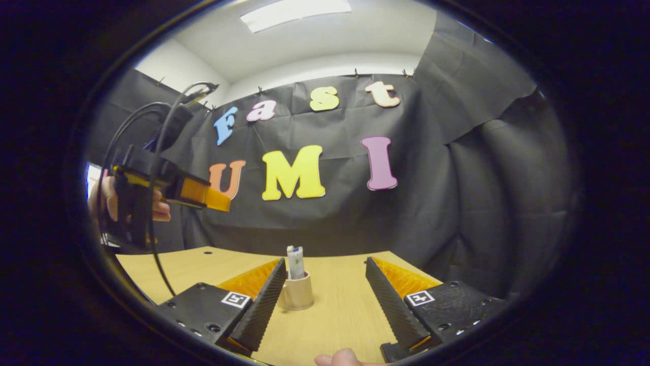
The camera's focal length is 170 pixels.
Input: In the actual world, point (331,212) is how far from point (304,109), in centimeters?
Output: 78.1 centimeters
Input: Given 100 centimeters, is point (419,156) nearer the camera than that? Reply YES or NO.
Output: YES
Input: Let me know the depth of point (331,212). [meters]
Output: 0.748 meters
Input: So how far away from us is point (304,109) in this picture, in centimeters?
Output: 97.1 centimeters
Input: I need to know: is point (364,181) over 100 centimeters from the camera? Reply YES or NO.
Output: NO
